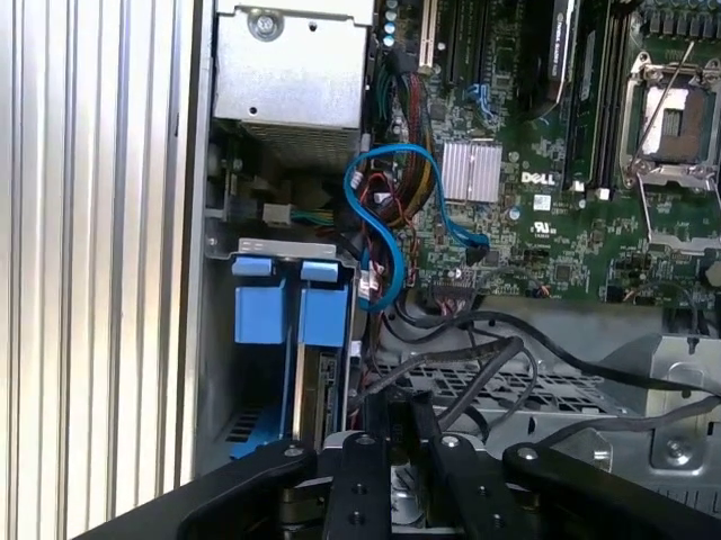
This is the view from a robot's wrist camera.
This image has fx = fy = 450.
Prompt: Which one is less deep in the scene, the point at 404,95 or the point at 193,226? Return JSON.
Response: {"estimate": "point at 193,226"}

Prompt: Which has more distance from the camera: the point at 371,108 or the point at 206,504? Return JSON.
Response: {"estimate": "point at 371,108"}

Prompt: Please report the distance between the lens and the point at 414,275. [metres] Return JSON.
Response: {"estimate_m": 0.345}

Prompt: Looking at this photo, what's the depth of the point at 486,125 (metres)? Return JSON.
Response: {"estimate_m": 0.339}

Prompt: I'd like the distance from the camera to the point at 659,138. [metres] Return JSON.
Response: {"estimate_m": 0.344}

Prompt: What is the Euclidean distance between the point at 371,108 and the point at 404,95 (metres)? Return JSON.
Response: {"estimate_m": 0.044}

